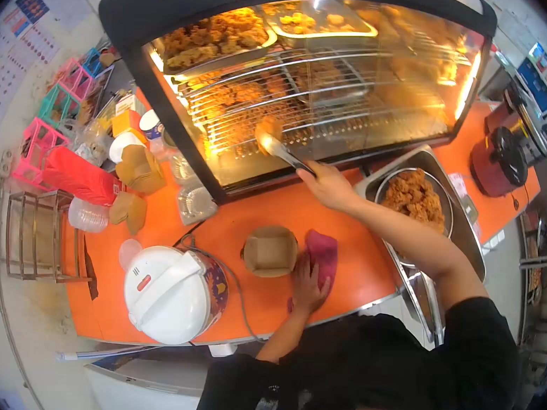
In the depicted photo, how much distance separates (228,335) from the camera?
0.832 meters

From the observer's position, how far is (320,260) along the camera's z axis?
610mm

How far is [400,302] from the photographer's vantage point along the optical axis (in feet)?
1.877

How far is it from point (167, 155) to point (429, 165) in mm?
927

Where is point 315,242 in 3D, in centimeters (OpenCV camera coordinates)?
(12.7, 11.1, 63.2)

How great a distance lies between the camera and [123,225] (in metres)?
0.718

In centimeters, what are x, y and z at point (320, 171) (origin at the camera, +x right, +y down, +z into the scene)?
(9.2, -6.6, 41.2)

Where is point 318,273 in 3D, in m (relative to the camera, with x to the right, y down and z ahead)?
(0.132, 0.198, 0.599)

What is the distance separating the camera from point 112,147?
647 millimetres

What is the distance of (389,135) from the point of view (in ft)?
1.860

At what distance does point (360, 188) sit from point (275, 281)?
0.368 metres

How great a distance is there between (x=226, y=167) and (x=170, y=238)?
0.354 metres

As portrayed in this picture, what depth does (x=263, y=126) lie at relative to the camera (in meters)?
0.468

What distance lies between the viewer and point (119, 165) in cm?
56.7

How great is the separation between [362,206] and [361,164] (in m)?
0.389

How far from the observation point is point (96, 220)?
26.21 inches

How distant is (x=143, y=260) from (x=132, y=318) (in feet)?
0.500
